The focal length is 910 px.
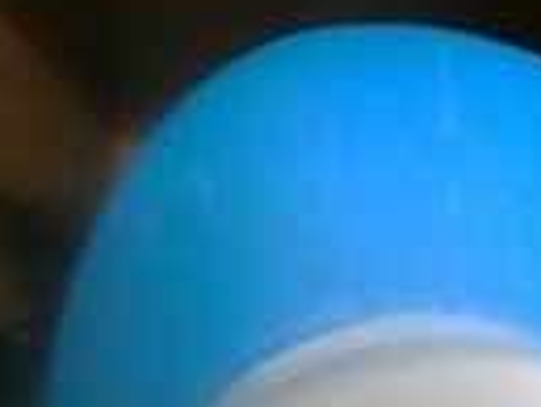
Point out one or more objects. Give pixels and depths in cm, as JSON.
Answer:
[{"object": "blue bottle", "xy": [387, 253], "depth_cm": 7.1}]

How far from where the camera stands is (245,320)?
70 mm

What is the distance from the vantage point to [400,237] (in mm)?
72

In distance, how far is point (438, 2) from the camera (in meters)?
0.232

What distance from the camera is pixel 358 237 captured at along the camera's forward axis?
0.236 ft

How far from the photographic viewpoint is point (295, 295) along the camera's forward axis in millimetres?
70

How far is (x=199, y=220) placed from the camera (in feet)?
0.244

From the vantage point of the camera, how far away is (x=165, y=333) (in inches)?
2.84
